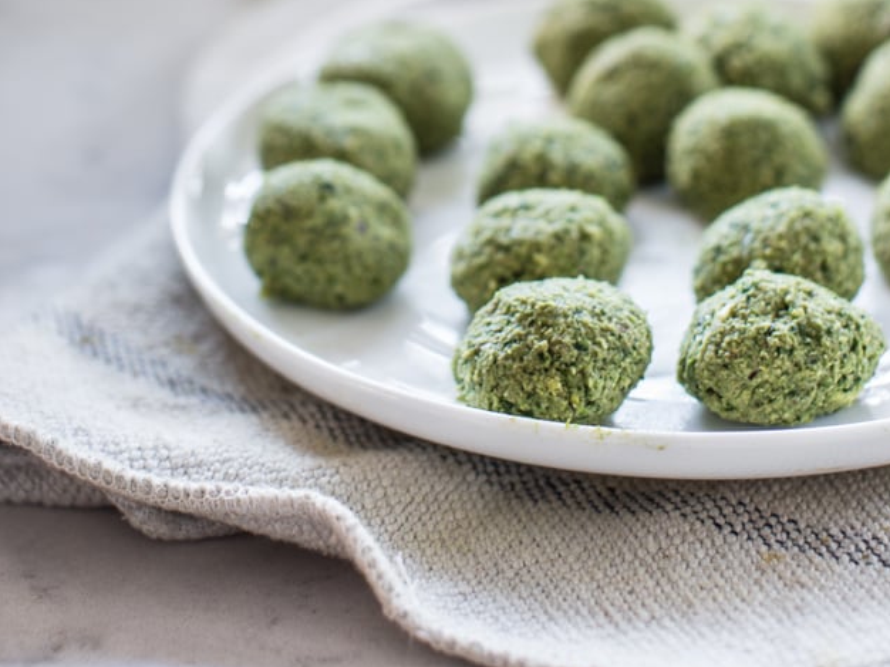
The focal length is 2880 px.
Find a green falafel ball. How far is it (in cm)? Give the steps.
Position in the image: (553, 350)
Edge pixels: (454, 366), (650, 336)
Size in pixels = √((650 - 454)² + (366 - 336)²) = 198 px
Real size ≈ 3.6 cm
Depth = focal length × real size / size in pixels = 2880 × 3.6 / 198 = 52.4 cm
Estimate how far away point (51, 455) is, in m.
0.533
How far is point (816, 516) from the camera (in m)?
0.525
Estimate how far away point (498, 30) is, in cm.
65.3
